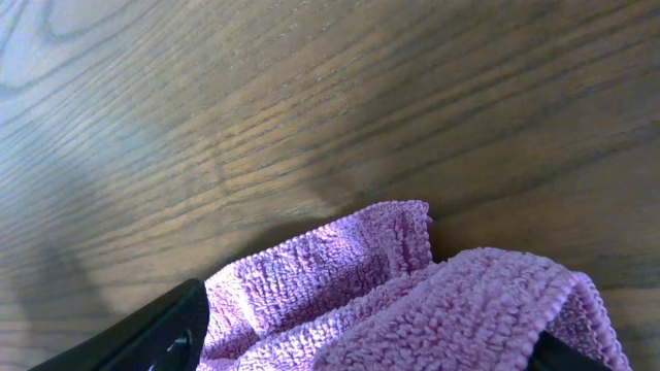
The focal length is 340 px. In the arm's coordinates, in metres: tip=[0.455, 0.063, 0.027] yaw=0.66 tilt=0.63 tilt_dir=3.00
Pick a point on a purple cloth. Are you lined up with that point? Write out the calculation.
Purple cloth: at (340, 302)
Spot straight below the gripper: (362, 281)
Offset right in the picture ~ -0.009 m
Offset up in the picture ~ -0.010 m
Picture right, in the arm's axes = (cos(yaw), sin(yaw)) = (cos(0.66), sin(0.66)) = (0.790, 0.613)
Picture up, in the arm's axes = (-sin(yaw), cos(yaw)) = (-0.613, 0.790)
Move = offset right * picture right + offset up * picture up = -0.009 * (0.790, 0.613) + (-0.010) * (-0.613, 0.790) = (-0.001, -0.013) m
Target = tip + move = (0.455, 0.063) + (-0.001, -0.013) = (0.454, 0.050) m
Distance to move = sqrt((-0.001)**2 + (-0.013)**2) = 0.013 m
Lined up (within 0.02 m)? 0.013 < 0.02, so yes
